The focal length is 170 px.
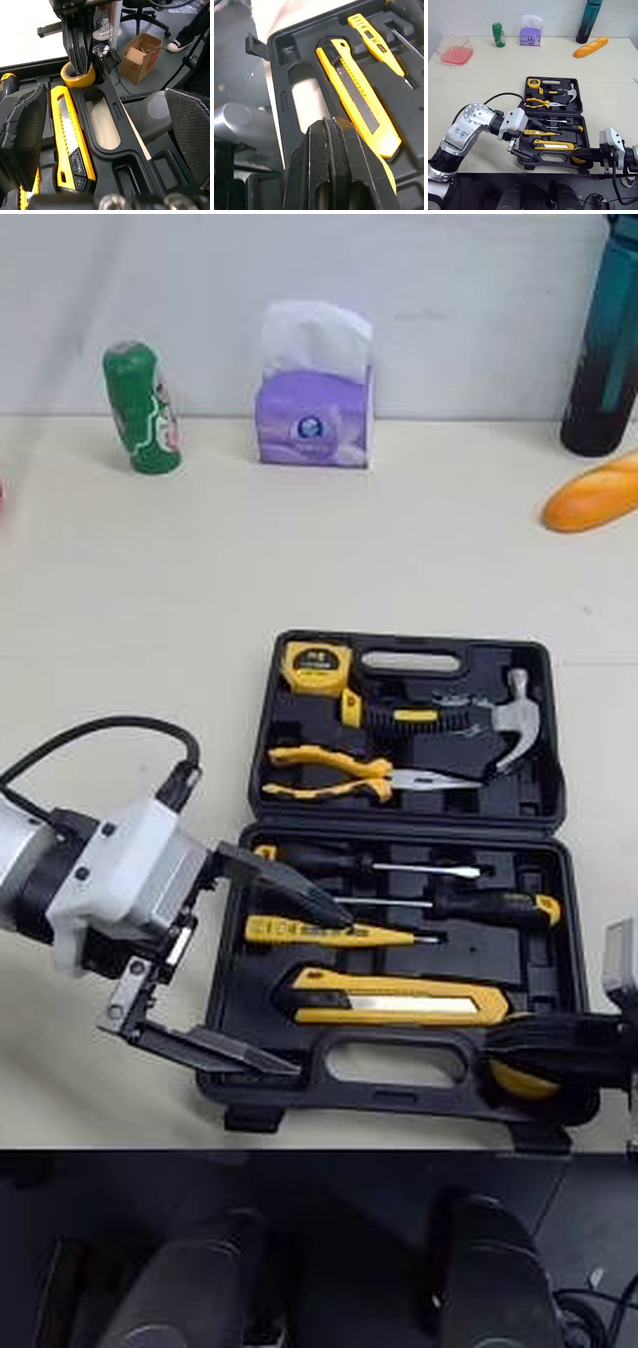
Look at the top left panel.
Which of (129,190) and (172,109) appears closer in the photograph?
(172,109)

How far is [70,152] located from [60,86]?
9.3 cm

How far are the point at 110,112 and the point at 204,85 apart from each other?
1.455 feet

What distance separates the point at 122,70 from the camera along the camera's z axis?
1.311 meters

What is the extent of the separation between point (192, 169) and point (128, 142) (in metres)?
0.107

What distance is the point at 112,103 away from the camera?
210 millimetres

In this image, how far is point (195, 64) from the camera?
0.538m

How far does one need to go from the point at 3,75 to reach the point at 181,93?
0.762 ft

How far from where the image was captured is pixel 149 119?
40.4 cm

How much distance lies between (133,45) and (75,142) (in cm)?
122.4

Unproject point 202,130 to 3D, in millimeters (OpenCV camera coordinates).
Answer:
(39, 10, 70)

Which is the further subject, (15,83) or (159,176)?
(15,83)

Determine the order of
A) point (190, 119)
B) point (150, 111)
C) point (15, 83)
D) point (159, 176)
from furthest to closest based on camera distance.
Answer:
point (150, 111), point (15, 83), point (159, 176), point (190, 119)

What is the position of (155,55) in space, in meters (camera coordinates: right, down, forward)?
(0.360, -0.355, 1.256)

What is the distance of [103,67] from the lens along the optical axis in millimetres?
237

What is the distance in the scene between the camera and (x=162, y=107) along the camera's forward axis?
39.0 cm

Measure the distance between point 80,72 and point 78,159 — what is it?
105mm

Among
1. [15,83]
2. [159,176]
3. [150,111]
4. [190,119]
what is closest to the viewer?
[190,119]

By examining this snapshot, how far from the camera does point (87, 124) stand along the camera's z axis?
19.4 centimetres

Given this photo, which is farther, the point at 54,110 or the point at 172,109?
the point at 54,110

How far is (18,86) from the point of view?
0.773ft

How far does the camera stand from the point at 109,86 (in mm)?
224

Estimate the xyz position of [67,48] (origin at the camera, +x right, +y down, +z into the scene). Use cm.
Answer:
(-4.4, -6.8, 20.2)
